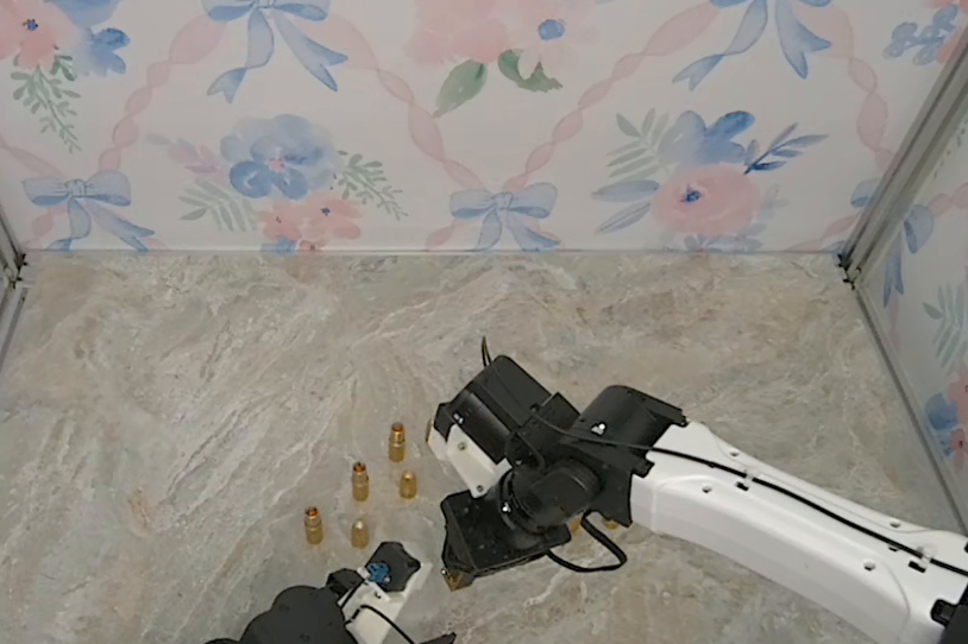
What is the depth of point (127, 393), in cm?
108.7
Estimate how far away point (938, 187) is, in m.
1.109
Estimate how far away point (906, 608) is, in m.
0.457
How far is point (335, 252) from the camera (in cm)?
125.1
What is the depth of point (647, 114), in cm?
110.1
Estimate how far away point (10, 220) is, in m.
1.221
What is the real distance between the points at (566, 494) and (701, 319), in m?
0.672
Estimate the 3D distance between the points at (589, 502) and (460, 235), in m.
0.722
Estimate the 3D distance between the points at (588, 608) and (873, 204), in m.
0.700
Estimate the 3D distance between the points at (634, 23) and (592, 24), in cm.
4.6
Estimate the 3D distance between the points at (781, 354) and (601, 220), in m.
0.294
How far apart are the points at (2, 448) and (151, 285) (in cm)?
29.0
